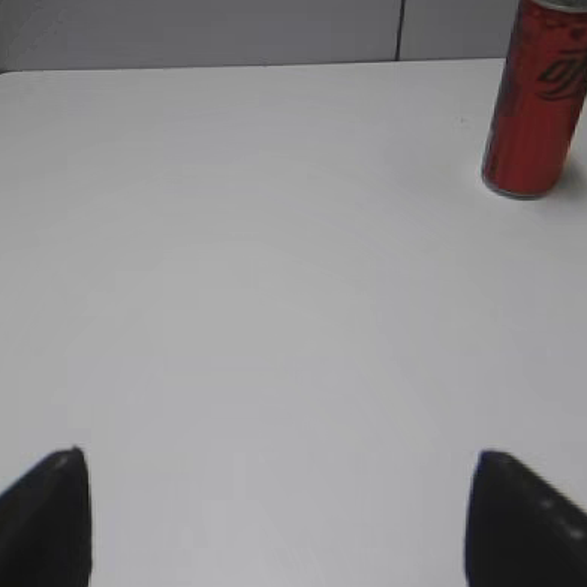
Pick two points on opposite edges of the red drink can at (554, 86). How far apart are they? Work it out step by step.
Real size ≈ 5.3 cm
Edges: (503, 73), (586, 94)
Size in pixels = √((586 - 503)² + (94 - 73)²) = 86 px
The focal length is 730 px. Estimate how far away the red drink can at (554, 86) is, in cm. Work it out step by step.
Distance from the camera = focal length · real size / size in pixels = 730 · 5.3 / 86 = 45.0 cm
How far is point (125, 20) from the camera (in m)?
0.65
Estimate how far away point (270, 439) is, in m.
0.40
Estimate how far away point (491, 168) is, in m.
0.53
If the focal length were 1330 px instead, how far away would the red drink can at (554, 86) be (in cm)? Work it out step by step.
Distance from the camera = focal length · real size / size in pixels = 1330 · 5.3 / 86 = 82.0 cm
